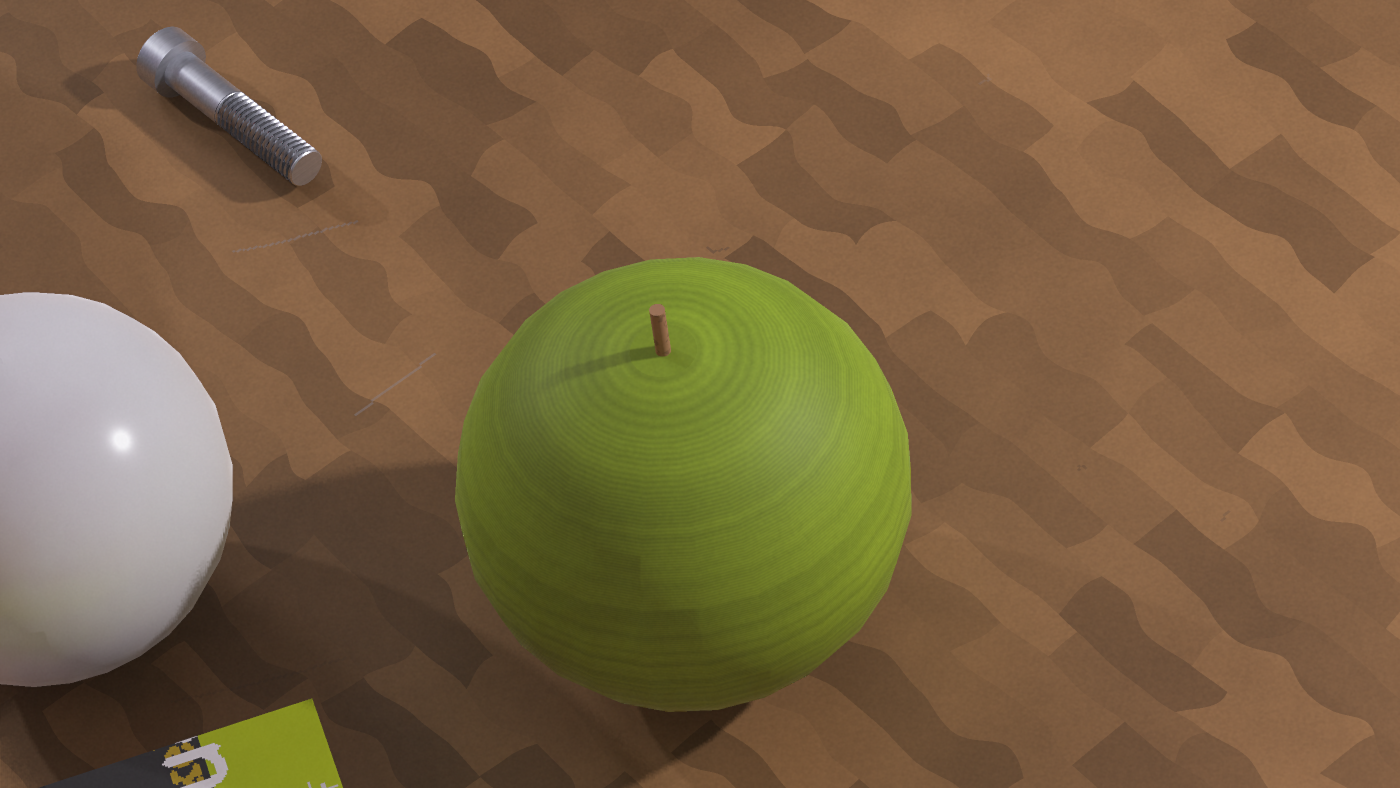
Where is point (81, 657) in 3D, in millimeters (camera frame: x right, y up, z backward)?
(-103, -44, -729)

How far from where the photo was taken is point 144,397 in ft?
2.374

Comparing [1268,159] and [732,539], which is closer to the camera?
[732,539]

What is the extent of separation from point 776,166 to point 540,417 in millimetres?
131

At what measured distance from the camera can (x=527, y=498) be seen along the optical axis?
0.702 m

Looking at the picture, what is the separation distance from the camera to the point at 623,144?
82.7 cm

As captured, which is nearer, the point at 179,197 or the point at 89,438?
the point at 89,438

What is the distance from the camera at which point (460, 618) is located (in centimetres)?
76.1

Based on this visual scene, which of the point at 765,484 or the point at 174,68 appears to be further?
the point at 174,68

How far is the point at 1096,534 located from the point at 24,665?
184 millimetres

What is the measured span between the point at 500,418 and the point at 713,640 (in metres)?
0.050

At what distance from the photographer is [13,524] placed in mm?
711

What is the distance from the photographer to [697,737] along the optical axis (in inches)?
29.15

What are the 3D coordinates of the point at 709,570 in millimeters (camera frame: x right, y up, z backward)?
(2, -28, -695)

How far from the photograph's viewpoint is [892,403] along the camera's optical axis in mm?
721

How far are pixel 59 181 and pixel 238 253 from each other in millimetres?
41

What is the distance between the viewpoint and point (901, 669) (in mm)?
745
